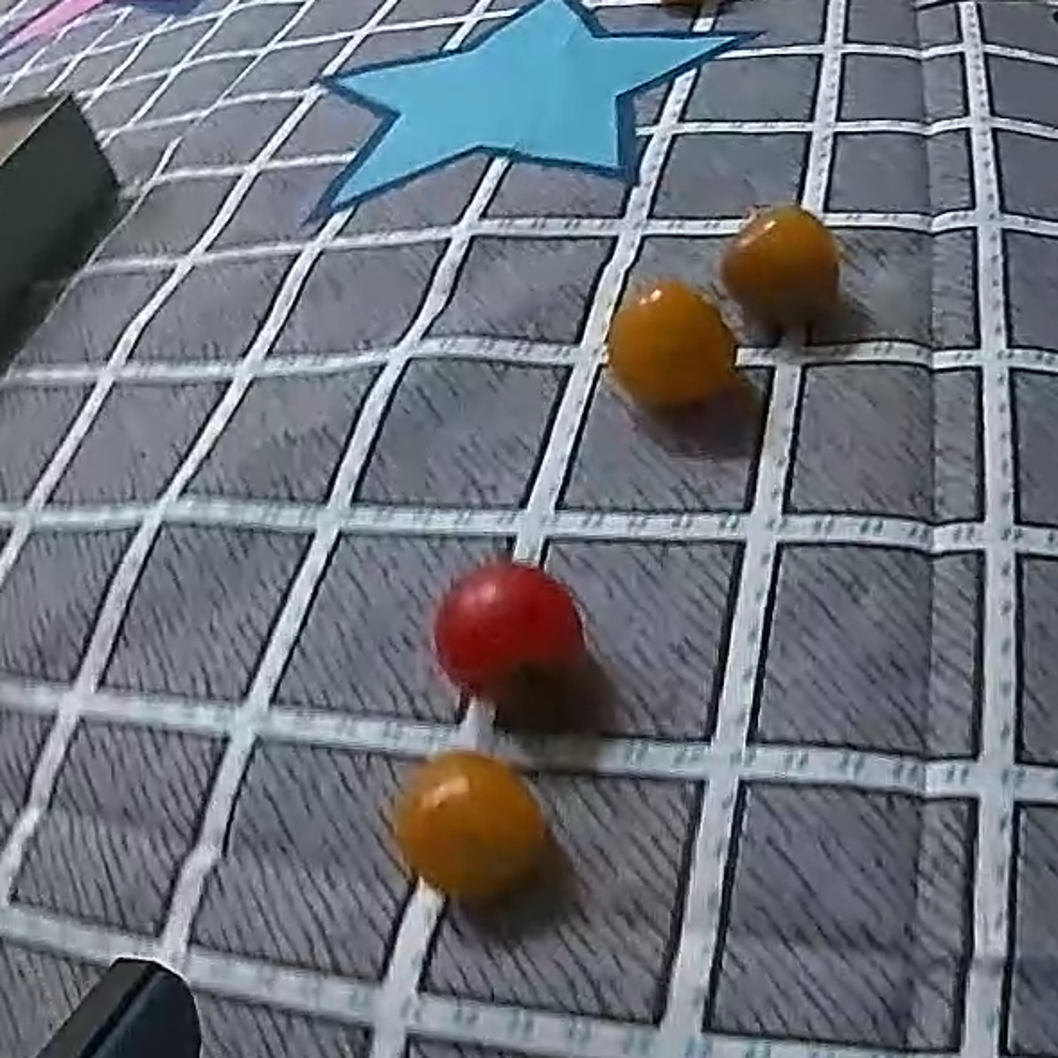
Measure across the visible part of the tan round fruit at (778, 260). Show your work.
Real span ≈ 2.3 cm
Edges: (744, 226), (829, 311)
Apparent span = sqrt((829 - 744)^2 + (311 - 226)^2) = 120 px
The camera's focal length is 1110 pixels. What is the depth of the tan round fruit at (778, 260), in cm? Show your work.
Depth = focal length * real span / apparent span = 1110 * 2.3 / 120 = 21.3 cm
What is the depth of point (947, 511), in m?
0.177
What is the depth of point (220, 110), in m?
0.303
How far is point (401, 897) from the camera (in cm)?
15.4
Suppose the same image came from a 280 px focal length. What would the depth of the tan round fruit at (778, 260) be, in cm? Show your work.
Depth = focal length * real span / apparent span = 280 * 2.3 / 120 = 5.4 cm
